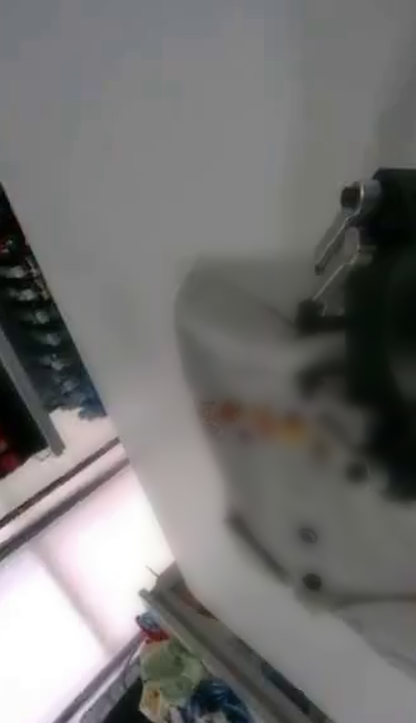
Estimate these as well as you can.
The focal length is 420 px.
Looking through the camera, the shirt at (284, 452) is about 29cm away.
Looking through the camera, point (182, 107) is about 21cm away.
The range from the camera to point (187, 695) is 106cm.
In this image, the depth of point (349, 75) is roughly 15cm.
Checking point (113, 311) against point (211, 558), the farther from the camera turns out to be point (211, 558).
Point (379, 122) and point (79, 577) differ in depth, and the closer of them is point (379, 122).
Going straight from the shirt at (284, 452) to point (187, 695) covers 111cm.
